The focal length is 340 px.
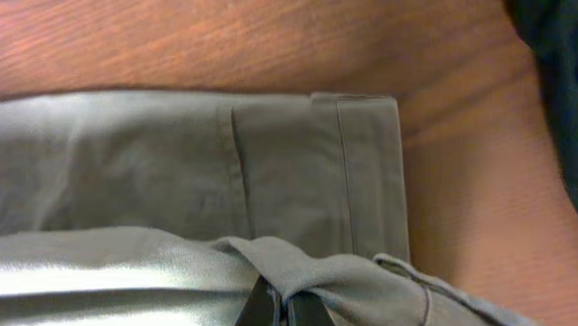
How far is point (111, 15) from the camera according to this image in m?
0.272

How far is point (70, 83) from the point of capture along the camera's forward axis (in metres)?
0.278

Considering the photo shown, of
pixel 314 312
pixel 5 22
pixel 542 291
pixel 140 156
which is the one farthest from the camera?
pixel 5 22

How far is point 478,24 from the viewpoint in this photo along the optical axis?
220mm

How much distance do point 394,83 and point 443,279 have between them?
134mm

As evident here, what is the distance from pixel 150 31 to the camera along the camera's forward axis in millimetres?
265

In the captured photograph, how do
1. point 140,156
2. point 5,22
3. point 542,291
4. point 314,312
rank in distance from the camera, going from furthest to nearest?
point 5,22 > point 140,156 > point 542,291 > point 314,312

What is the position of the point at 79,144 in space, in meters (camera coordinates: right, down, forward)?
(-0.171, -0.015, 0.271)

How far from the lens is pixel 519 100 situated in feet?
0.706

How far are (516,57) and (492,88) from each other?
0.90 inches

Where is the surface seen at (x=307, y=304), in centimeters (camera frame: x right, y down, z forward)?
(0.4, 3.1, 7.3)

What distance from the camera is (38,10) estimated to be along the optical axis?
0.285m

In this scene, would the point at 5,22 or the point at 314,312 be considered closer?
the point at 314,312

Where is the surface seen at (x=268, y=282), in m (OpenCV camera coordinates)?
(-0.005, 0.030, 0.083)

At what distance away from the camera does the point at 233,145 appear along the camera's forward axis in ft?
0.820

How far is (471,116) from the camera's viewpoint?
8.68 inches

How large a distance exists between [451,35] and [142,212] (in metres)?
0.254

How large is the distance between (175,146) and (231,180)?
5.3cm

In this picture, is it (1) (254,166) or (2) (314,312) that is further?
(1) (254,166)

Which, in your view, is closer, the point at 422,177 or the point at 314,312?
the point at 314,312

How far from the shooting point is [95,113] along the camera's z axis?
26.9cm

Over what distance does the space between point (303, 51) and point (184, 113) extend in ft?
0.326

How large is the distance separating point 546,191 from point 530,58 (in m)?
0.083
